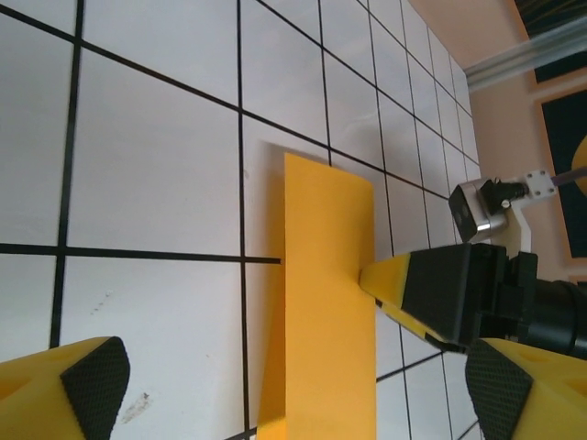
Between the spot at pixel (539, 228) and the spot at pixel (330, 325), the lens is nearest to the spot at pixel (330, 325).
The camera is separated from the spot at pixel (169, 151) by 198 mm.
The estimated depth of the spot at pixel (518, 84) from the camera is 740 mm.
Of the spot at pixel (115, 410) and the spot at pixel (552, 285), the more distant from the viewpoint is the spot at pixel (552, 285).
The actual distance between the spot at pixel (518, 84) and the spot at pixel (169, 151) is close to 799 mm.
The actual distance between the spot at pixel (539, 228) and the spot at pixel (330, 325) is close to 632 mm.
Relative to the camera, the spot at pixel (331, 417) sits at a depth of 212 mm.
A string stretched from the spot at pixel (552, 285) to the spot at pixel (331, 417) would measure 164 mm.
